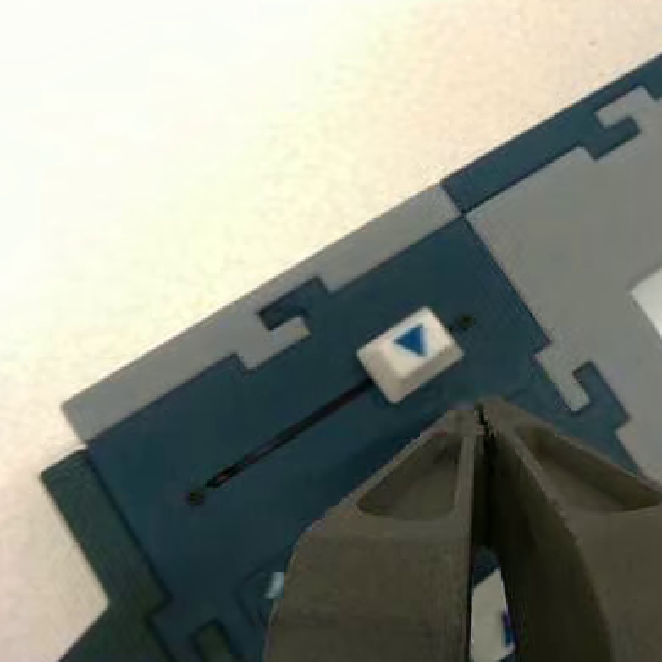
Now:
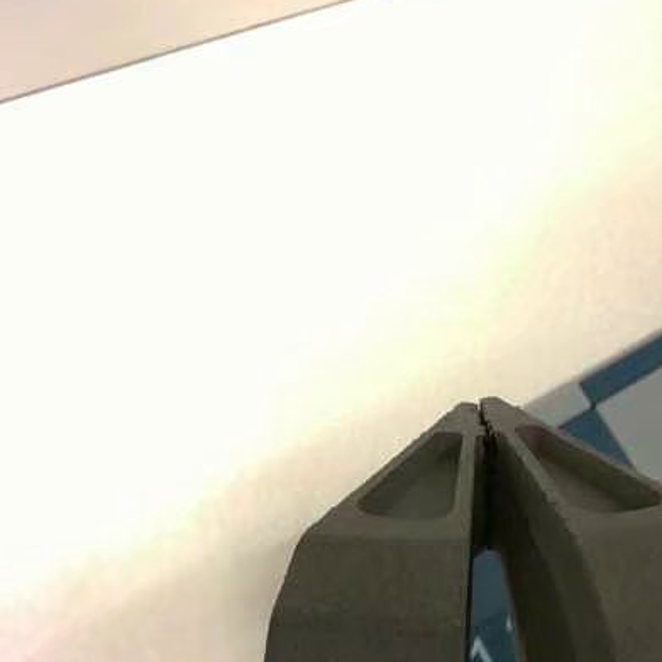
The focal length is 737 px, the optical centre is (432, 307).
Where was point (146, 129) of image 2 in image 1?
out of view
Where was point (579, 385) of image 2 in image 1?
[443, 186]
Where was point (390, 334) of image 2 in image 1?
[216, 154]
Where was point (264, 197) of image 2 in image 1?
out of view
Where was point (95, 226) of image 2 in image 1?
out of view
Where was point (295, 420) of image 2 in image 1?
[85, 277]
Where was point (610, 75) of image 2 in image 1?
out of view
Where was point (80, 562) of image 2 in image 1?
out of view
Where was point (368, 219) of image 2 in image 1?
out of view
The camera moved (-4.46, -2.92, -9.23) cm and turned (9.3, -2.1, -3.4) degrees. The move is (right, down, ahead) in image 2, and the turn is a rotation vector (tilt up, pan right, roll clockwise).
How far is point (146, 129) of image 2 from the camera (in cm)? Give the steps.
Same point in image 1: out of view, so can't triangulate
Depth by eye ≈ 39.3 cm
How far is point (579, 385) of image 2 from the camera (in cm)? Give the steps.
Same point in image 1: (443, 186)
Lens distortion: small
Without the rotation = (443, 186) rotated by (-9.3, 2.1, 3.4) degrees = (473, 308)
Disparity in x = 473 − 579 = -106 px
Pixels from centre = 473 − 432 = 41 px
Depth = (focal length × move right − pixels from centre × move ahead) ÷ disparity = (737 × (-4.46) − 41 × (-9.23)) ÷ (-106) = (-3287.02 − (-378.43)) ÷ (-106) = -2908.59 ÷ (-106) = 27.4 cm
